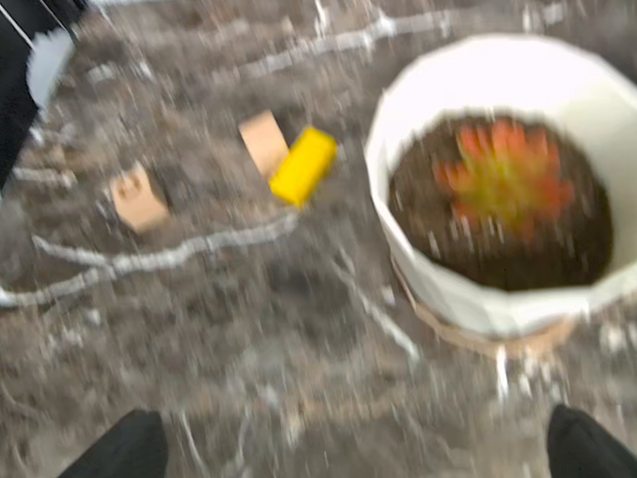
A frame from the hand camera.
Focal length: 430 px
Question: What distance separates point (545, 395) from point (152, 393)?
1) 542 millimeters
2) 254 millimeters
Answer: 2

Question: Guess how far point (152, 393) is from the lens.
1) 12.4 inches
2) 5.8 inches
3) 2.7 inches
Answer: 1

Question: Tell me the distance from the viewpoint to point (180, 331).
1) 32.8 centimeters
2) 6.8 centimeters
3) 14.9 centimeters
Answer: 1

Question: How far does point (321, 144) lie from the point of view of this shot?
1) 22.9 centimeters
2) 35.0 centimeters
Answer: 2

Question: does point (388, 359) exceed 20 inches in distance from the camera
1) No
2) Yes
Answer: 1

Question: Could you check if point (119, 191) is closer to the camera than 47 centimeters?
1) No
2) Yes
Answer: 2

